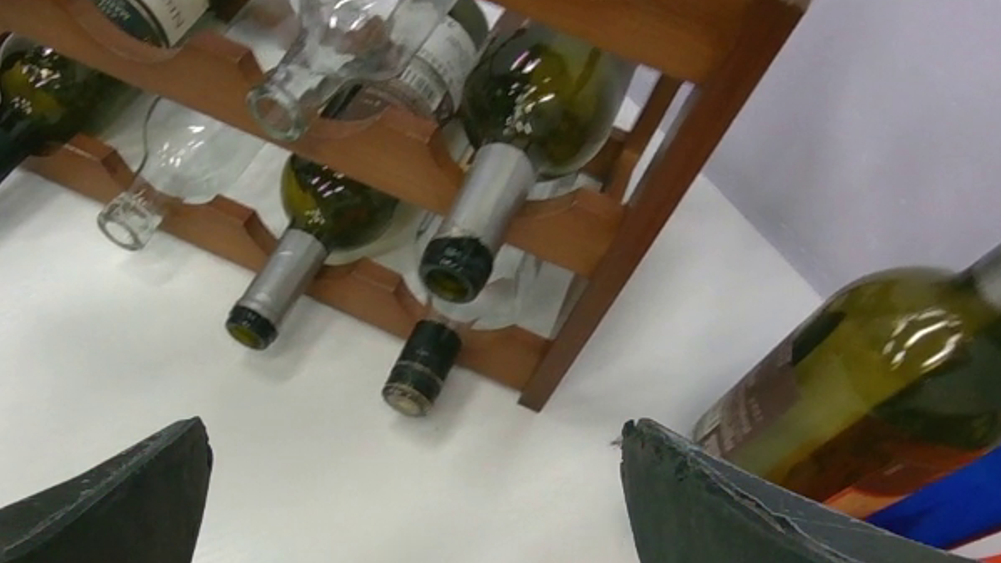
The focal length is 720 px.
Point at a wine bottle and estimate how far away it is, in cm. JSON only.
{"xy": [894, 386], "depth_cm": 24.5}
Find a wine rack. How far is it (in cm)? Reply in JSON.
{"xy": [697, 19], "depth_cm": 23.4}
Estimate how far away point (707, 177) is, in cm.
58.2
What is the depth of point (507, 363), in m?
0.42
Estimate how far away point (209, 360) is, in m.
0.41
